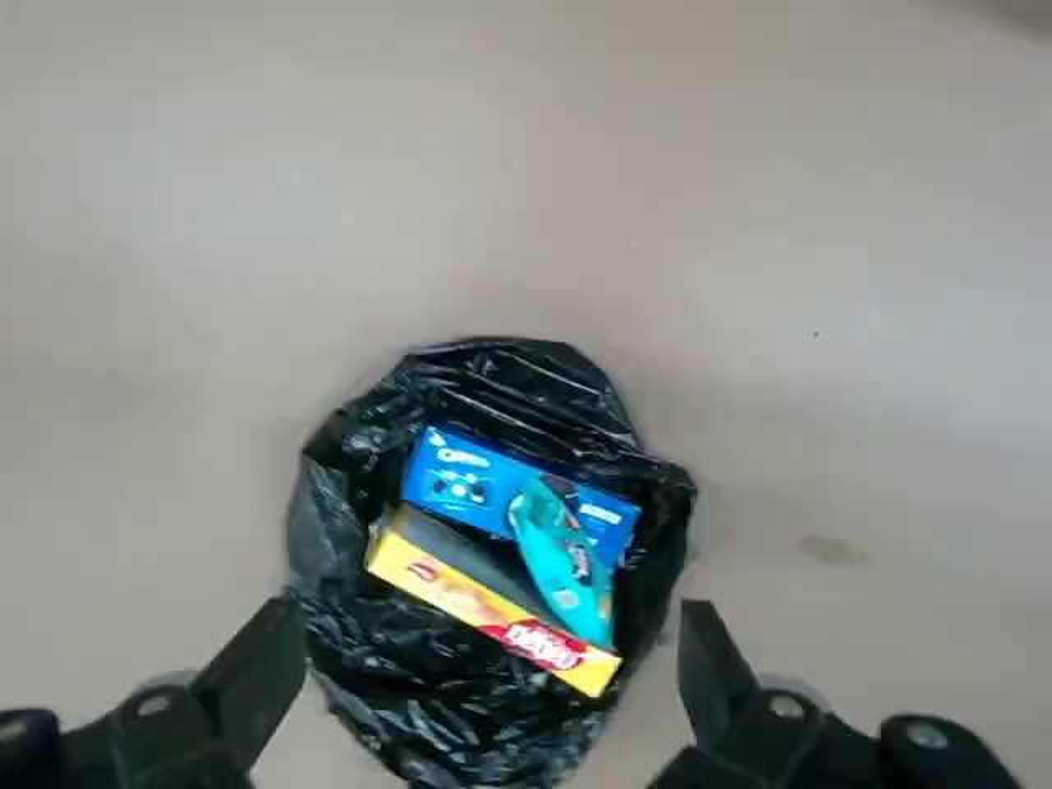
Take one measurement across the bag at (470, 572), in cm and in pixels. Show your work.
Real size ≈ 34.5 cm
Edge pixels: (338, 717), (623, 404)
Size in the image = √((623 - 338)² + (717 - 404)²) = 423 px
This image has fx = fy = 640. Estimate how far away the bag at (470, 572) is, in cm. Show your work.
Depth = focal length · real size / size in the image = 640 · 34.5 / 423 = 52.2 cm
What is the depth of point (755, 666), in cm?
58.6
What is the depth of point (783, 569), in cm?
57.2
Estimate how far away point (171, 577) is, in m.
0.547
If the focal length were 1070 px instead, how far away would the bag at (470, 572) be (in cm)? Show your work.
Depth = focal length · real size / size in the image = 1070 · 34.5 / 423 = 87.3 cm
